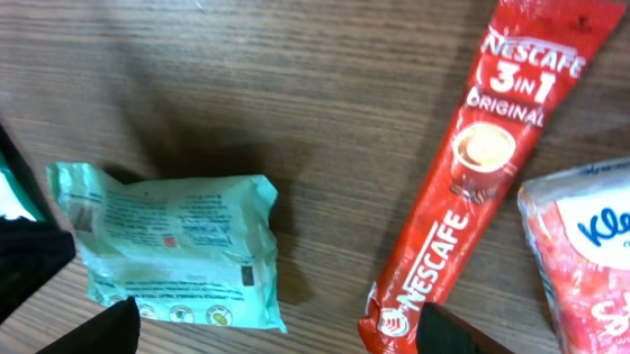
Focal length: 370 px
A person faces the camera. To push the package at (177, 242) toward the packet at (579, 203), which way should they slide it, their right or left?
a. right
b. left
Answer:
b. left
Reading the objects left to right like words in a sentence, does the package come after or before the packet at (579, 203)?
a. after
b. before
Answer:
b. before
